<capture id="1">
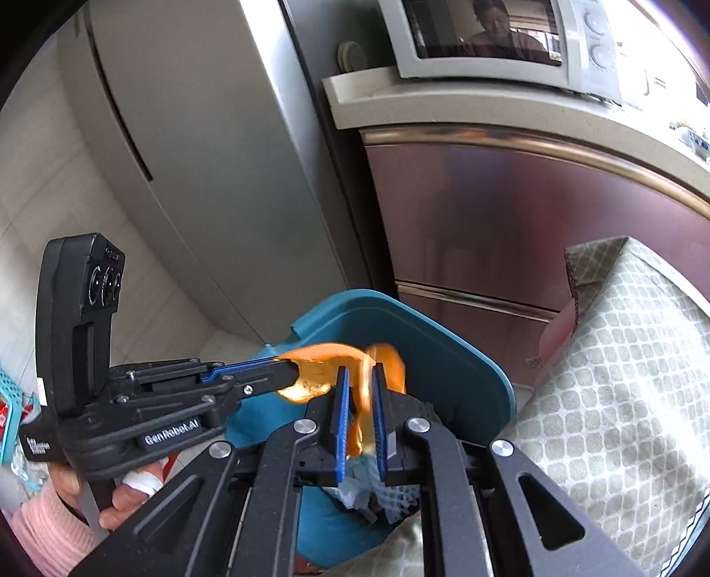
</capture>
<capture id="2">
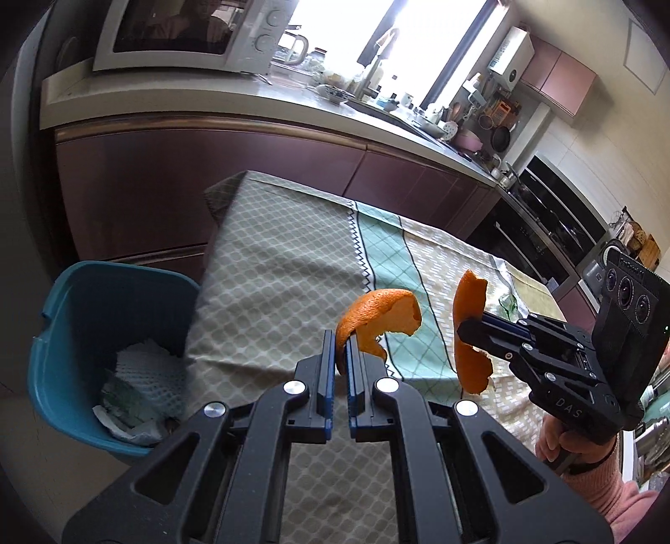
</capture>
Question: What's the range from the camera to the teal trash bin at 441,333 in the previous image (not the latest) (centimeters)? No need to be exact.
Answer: The camera is 21 centimeters from the teal trash bin at 441,333 in the previous image (not the latest).

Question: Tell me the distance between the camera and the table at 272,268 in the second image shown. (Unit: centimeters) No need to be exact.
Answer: 24 centimeters or so.

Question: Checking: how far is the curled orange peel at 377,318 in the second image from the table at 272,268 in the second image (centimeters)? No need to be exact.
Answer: Best guess: 14 centimeters.

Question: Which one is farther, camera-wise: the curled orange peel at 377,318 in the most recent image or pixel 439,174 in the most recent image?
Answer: Pixel 439,174 in the most recent image, I'd say.

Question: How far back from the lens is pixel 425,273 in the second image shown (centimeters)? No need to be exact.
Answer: 36 centimeters or so.

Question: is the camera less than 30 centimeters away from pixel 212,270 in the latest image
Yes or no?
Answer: yes

